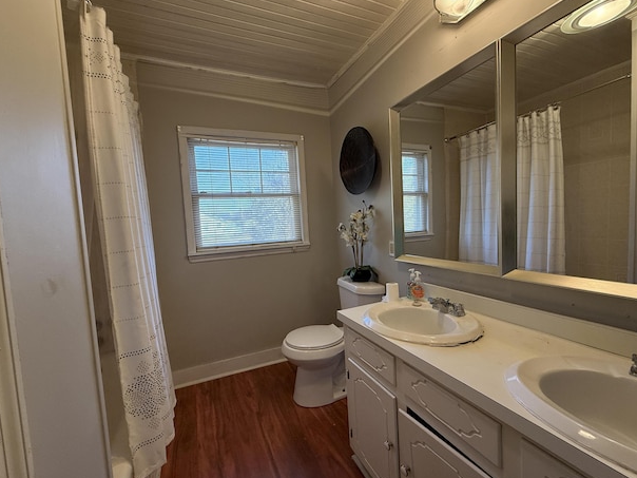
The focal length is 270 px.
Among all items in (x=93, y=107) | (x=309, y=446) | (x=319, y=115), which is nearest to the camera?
(x=93, y=107)

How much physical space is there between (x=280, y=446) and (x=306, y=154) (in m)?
2.15

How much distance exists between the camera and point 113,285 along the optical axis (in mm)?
1019

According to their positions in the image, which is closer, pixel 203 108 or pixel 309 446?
pixel 309 446

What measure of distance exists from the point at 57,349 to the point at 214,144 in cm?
192

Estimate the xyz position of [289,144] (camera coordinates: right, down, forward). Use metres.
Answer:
(-0.26, -0.83, 2.40)

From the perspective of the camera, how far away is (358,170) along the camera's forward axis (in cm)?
206

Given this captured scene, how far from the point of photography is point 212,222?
2199 millimetres

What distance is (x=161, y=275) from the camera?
205 centimetres

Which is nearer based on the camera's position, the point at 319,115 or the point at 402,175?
the point at 402,175

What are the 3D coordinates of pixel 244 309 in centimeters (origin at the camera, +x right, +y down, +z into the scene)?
(-63, 60, 232)

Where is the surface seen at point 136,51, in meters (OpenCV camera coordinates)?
(-1.22, -1.26, 1.81)

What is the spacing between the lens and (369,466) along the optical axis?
127cm

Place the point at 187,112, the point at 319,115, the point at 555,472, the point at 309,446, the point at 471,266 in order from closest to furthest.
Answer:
1. the point at 555,472
2. the point at 471,266
3. the point at 309,446
4. the point at 187,112
5. the point at 319,115

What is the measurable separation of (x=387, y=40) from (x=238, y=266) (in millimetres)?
1917

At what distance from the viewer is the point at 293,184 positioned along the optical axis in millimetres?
2451

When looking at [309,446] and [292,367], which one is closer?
[309,446]

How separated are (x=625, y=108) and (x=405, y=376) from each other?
1.13 m

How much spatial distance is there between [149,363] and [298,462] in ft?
3.25

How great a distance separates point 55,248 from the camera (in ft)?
1.84

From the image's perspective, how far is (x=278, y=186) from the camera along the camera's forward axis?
7.89 ft

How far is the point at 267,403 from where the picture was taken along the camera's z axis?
1937 millimetres

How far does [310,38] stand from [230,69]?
68 cm
